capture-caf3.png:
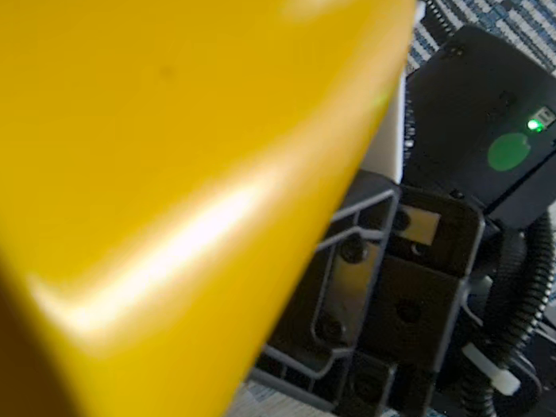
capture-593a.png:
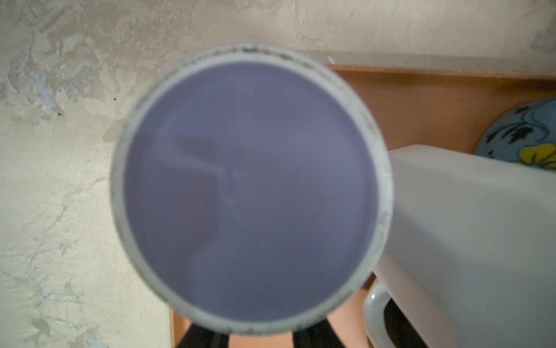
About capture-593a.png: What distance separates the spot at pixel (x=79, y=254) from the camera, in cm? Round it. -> Somewhere near 16 cm.
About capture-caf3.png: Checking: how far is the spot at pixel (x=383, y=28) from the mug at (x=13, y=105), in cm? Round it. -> That's roughly 6 cm.
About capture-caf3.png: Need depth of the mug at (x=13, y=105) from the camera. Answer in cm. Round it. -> Roughly 4 cm.
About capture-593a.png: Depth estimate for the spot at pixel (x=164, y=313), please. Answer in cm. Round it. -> Its depth is about 17 cm.
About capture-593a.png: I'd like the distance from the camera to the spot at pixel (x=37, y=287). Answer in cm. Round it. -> 17 cm or so.
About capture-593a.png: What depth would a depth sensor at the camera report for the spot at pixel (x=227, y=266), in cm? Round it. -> Its depth is about 6 cm.
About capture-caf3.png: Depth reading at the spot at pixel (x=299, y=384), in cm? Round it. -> Maybe 17 cm.
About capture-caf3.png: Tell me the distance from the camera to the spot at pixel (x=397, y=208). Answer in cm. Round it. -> It's roughly 19 cm from the lens.
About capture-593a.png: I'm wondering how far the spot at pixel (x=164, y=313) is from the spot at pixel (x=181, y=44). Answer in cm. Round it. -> 20 cm
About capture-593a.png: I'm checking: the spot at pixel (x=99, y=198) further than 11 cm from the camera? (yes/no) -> Yes.
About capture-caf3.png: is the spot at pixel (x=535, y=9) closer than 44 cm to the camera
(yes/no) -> No.
